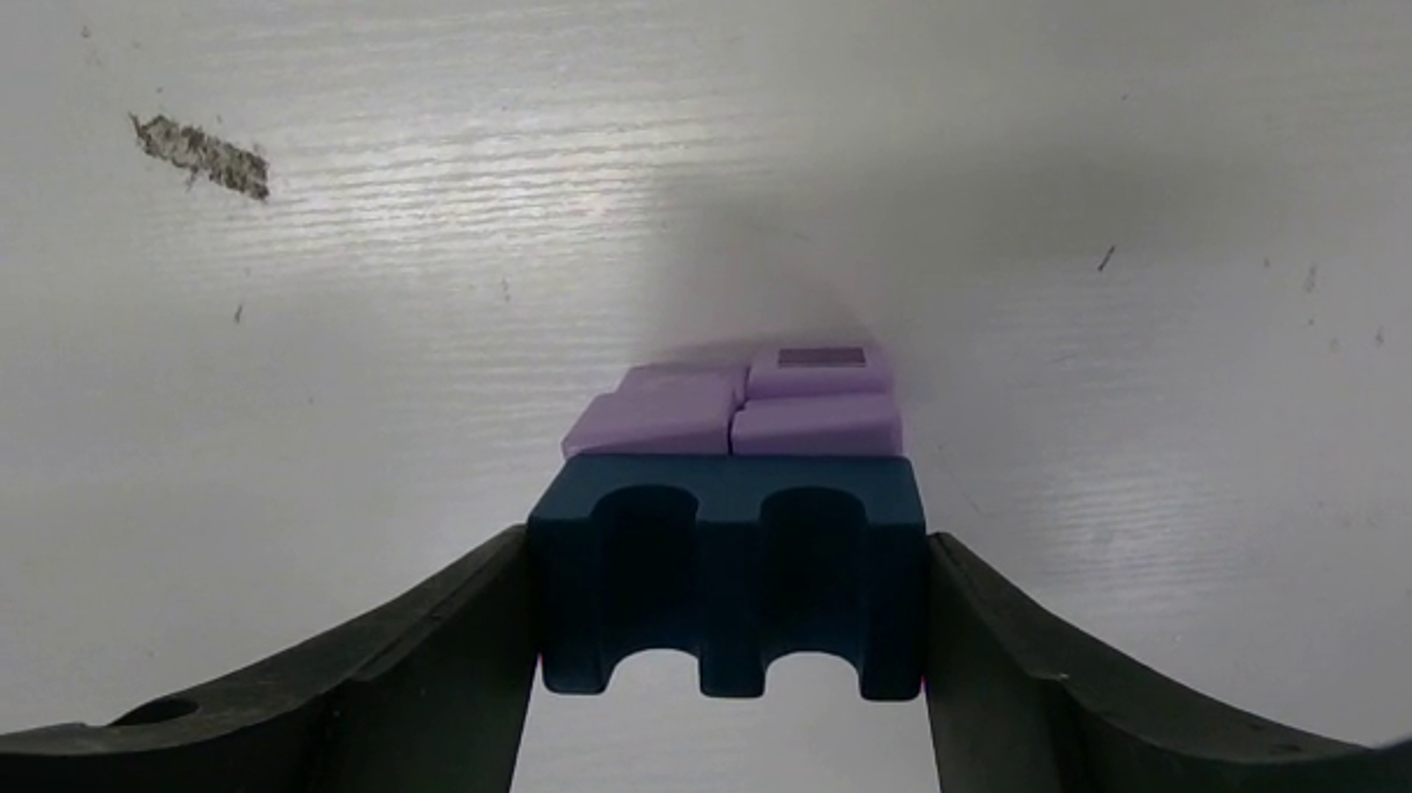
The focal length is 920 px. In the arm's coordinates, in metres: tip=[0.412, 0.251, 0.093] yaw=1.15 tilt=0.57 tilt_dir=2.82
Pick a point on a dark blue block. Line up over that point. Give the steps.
Dark blue block: at (740, 563)
Going straight down, the gripper lands at: (729, 552)
Gap right in the picture ~ 0.003 m
Gap up in the picture ~ 0.005 m
Picture right, in the arm's axes = (cos(yaw), sin(yaw)) = (cos(1.15), sin(1.15)) = (0.408, 0.913)
Picture up, in the arm's axes = (-sin(yaw), cos(yaw)) = (-0.913, 0.408)
Move = gap right * picture right + gap up * picture up = 0.003 * (0.408, 0.913) + 0.005 * (-0.913, 0.408) = (-0.003, 0.005) m
Goal = tip + move = (0.412, 0.251) + (-0.003, 0.005) = (0.409, 0.256) m
Length of the move = sqrt((-0.003)**2 + 0.005**2) = 0.006 m
Lined up before the move (within 0.02 m)? 0.006 < 0.02, so yes
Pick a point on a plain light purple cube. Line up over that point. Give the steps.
Plain light purple cube: at (833, 424)
Going straight down, the gripper lands at: (729, 552)
Gap right in the picture ~ 0.016 m
Gap up in the picture ~ 0.017 m
Picture right, in the arm's axes = (cos(yaw), sin(yaw)) = (cos(1.15), sin(1.15)) = (0.408, 0.913)
Picture up, in the arm's axes = (-sin(yaw), cos(yaw)) = (-0.913, 0.408)
Move = gap right * picture right + gap up * picture up = 0.016 * (0.408, 0.913) + 0.017 * (-0.913, 0.408) = (-0.009, 0.022) m
Goal = tip + move = (0.412, 0.251) + (-0.009, 0.022) = (0.403, 0.273) m
Length of the move = sqrt((-0.009)**2 + 0.022**2) = 0.024 m
Lined up before the move (within 0.02 m)? 0.024 >= 0.02, so no
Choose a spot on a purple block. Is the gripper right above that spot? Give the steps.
Purple block: at (680, 417)
Going straight down, the gripper lands at: (729, 552)
Gap right in the picture ~ -0.011 m
Gap up in the picture ~ 0.017 m
Picture right, in the arm's axes = (cos(yaw), sin(yaw)) = (cos(1.15), sin(1.15)) = (0.408, 0.913)
Picture up, in the arm's axes = (-sin(yaw), cos(yaw)) = (-0.913, 0.408)
Move = gap right * picture right + gap up * picture up = -0.011 * (0.408, 0.913) + 0.017 * (-0.913, 0.408) = (-0.020, -0.003) m
Goal = tip + move = (0.412, 0.251) + (-0.020, -0.003) = (0.392, 0.248) m
Length of the move = sqrt((-0.020)**2 + (-0.003)**2) = 0.02022 m
Lined up (within 0.02 m)? 0.02022 >= 0.02, so no
